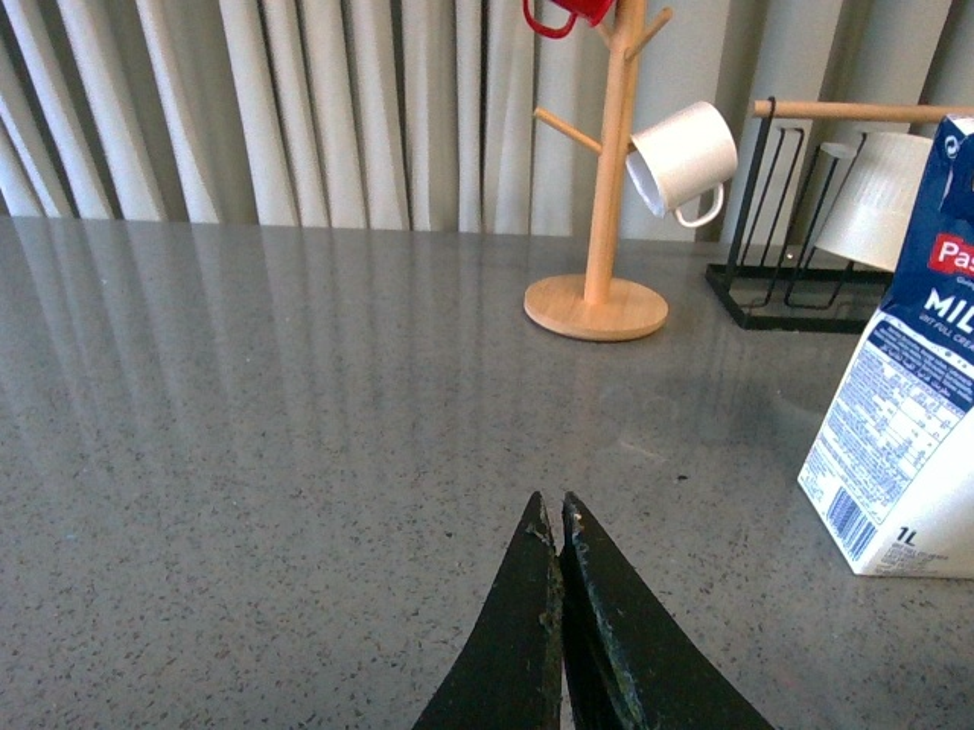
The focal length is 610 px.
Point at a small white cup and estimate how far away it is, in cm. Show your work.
Position in the image: (685, 158)
Edge pixels: (639, 194), (734, 145)
Size in pixels = sqrt((734 - 639)^2 + (194 - 145)^2) = 107 px
Physical size ≈ 8.8 cm
Distance = focal length * physical size / size in pixels = 610 * 8.8 / 107 = 50.2 cm
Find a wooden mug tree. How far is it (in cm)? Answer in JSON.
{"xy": [600, 307], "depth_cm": 53.5}
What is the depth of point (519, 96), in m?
0.667
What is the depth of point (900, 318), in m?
0.280
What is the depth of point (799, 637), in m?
0.255
